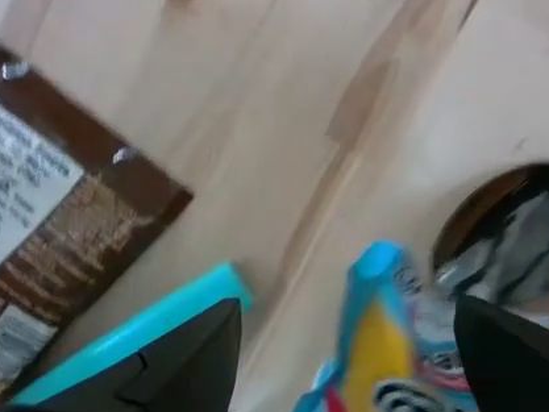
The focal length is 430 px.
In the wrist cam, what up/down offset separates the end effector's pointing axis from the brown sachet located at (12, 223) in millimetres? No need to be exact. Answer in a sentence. Jog 11 mm up.
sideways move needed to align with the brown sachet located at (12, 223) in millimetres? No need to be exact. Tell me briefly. Probably 112 mm to the left.
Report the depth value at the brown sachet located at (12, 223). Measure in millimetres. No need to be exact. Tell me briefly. Estimated at 144 mm.
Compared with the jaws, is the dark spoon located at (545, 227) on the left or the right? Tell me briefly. Right!
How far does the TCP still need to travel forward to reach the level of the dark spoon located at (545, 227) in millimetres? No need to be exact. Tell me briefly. Estimated 28 mm.
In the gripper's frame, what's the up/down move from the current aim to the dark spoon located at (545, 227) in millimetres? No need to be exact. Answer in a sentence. You need 14 mm up.
